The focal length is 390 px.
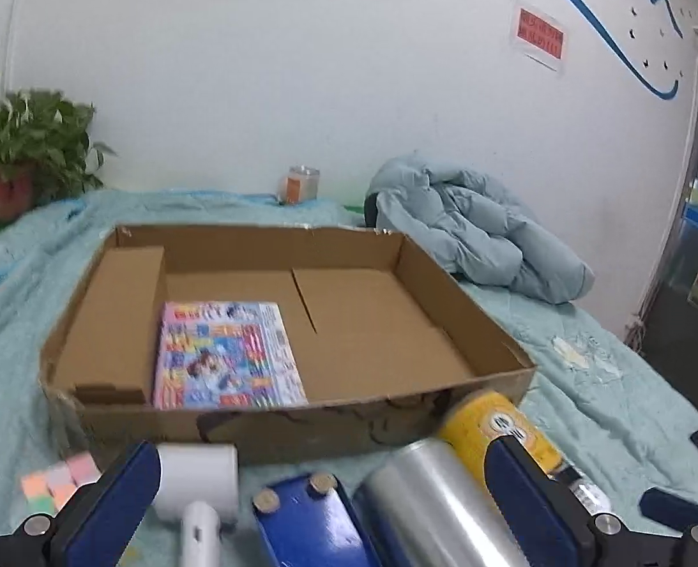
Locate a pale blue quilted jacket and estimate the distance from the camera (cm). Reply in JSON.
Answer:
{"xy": [474, 239], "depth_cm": 71.3}

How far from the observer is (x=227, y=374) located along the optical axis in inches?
13.00

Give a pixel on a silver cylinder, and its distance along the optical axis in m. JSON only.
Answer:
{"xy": [455, 559], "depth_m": 0.177}

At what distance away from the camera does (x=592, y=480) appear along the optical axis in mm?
314

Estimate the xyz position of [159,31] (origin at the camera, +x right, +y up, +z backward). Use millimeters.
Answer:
(-464, 668, -776)

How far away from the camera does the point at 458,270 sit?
28.82 inches

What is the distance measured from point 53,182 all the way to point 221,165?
1.512 ft

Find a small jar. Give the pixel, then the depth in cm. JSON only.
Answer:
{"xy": [299, 181], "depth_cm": 101.6}

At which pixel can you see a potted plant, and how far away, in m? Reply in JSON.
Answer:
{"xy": [14, 162], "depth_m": 0.600}

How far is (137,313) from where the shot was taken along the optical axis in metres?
0.337

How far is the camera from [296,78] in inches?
38.19

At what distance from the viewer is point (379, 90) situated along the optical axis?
105.8cm

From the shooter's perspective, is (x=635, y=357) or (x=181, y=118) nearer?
(x=635, y=357)

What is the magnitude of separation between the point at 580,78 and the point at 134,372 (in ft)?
5.723

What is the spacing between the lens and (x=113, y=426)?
8.99 inches

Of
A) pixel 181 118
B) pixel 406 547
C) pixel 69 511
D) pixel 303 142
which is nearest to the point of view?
pixel 69 511

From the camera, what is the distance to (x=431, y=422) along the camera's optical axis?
1.094ft

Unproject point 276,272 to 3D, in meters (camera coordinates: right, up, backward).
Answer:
(-0.112, 0.017, -0.601)

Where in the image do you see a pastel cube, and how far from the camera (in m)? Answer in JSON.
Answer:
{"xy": [62, 483], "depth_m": 0.175}

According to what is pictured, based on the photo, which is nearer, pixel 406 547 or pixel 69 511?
pixel 69 511

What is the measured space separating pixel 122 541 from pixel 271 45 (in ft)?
3.619

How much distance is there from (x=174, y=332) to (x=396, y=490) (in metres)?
0.264

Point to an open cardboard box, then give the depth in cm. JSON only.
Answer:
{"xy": [384, 329], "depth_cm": 50.7}
